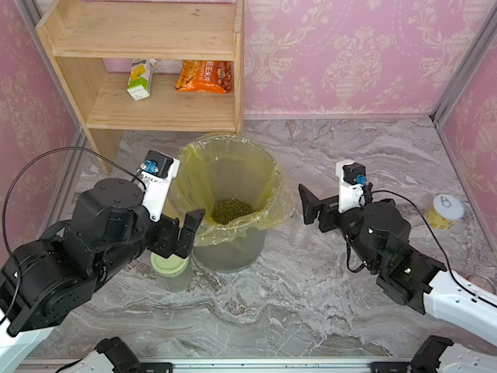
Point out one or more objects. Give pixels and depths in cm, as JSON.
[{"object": "green white carton box", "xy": [139, 86], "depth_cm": 94.2}, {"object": "wooden two-tier shelf", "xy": [99, 100], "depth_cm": 97.9}]
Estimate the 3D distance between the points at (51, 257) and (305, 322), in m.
0.607
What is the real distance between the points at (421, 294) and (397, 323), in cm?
33.1
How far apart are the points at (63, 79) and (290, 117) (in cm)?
71.1
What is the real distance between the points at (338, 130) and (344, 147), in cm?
7.3
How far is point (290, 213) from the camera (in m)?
0.745
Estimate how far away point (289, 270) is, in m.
0.906
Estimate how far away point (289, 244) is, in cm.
94.7
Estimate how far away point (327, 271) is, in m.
0.904
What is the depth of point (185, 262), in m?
0.778
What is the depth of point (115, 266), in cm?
45.0
